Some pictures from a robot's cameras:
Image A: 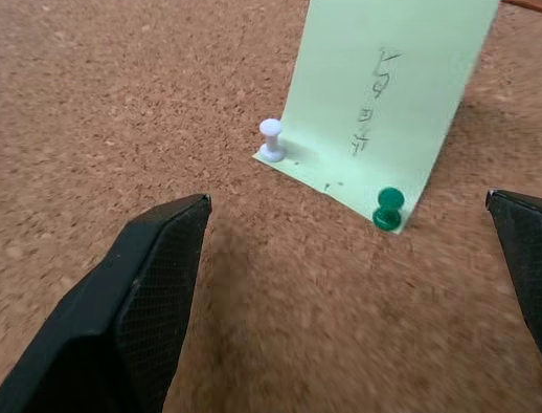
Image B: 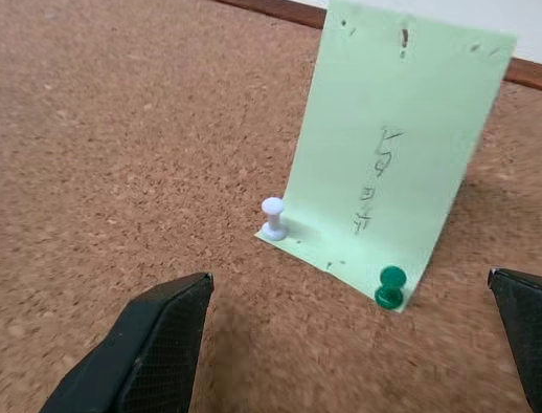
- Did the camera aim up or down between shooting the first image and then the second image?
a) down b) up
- b
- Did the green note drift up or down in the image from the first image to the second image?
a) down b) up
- a
